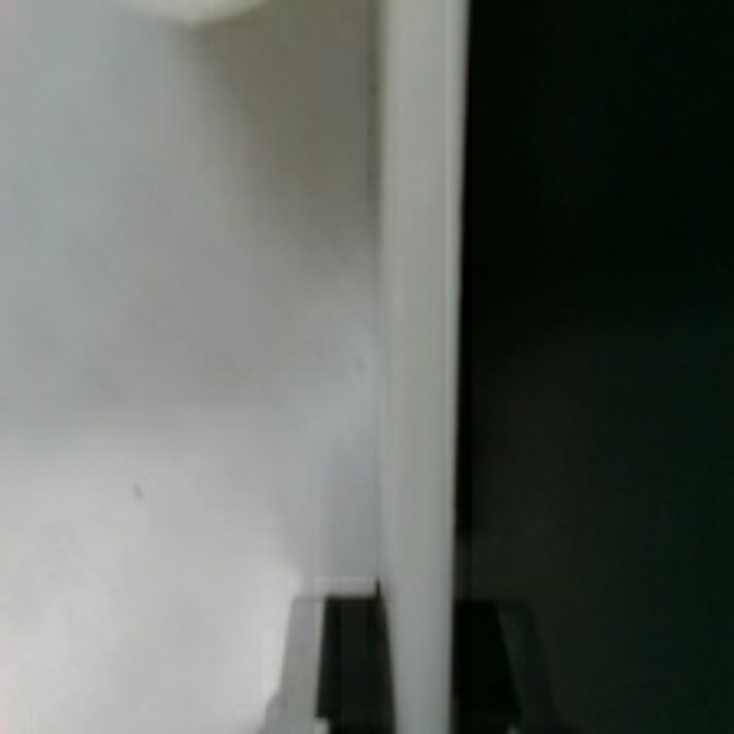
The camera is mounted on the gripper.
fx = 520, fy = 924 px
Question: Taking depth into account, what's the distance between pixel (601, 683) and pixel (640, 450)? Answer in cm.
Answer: 3.0 cm

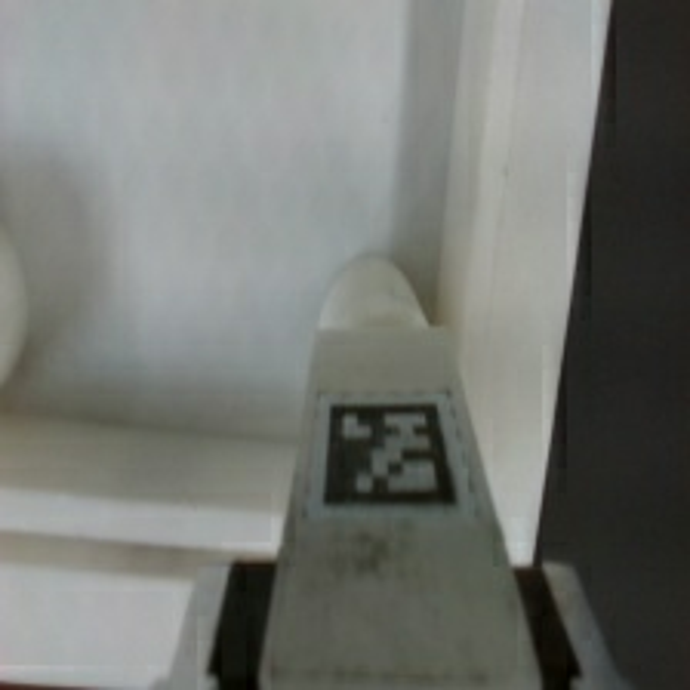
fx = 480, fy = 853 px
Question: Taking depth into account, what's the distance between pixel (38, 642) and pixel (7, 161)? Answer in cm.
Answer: 7.1 cm

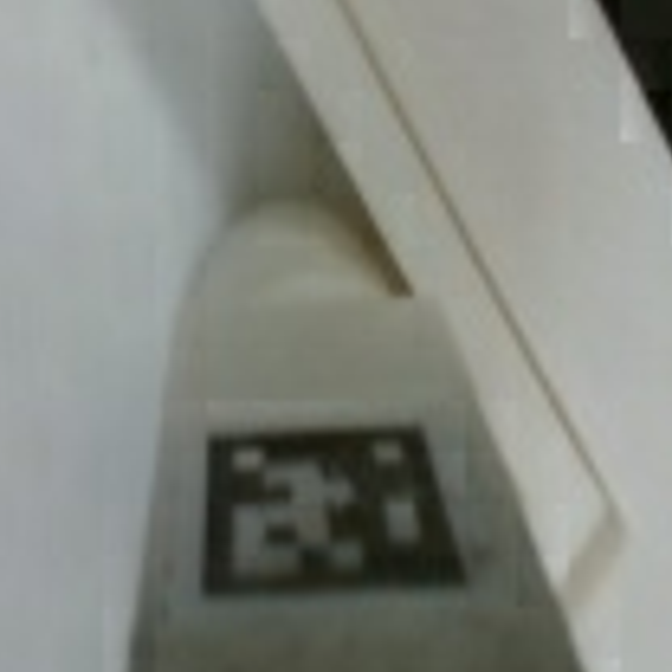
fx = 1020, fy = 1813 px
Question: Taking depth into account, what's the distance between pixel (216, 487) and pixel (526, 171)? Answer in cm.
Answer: 4.9 cm

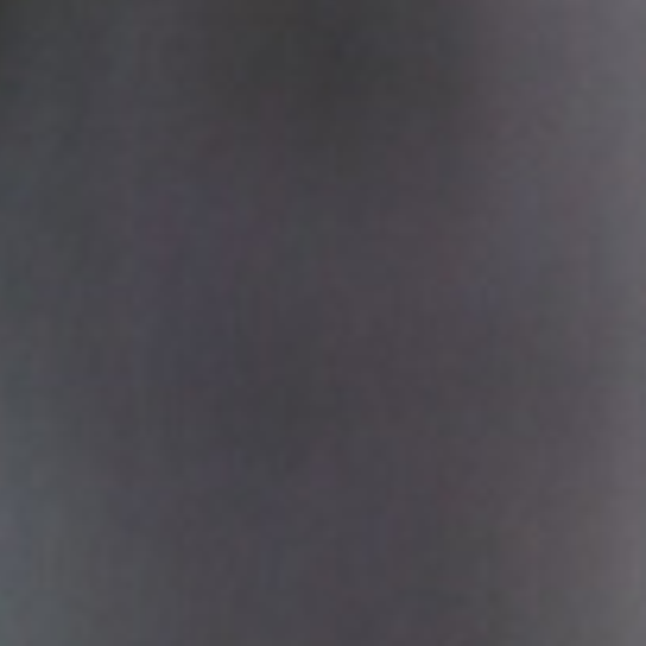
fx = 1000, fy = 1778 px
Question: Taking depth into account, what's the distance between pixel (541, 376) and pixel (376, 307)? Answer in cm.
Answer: 2.2 cm

